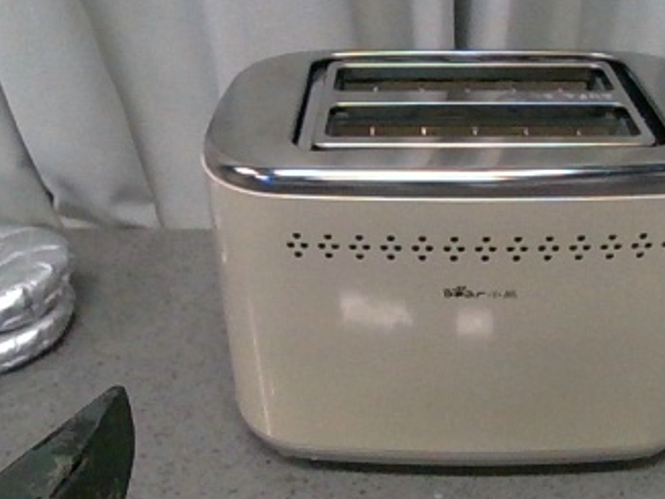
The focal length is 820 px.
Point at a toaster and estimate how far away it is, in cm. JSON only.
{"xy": [477, 248], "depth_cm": 35.2}
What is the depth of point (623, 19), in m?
0.585
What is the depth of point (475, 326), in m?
0.372
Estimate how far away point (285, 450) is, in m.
0.428
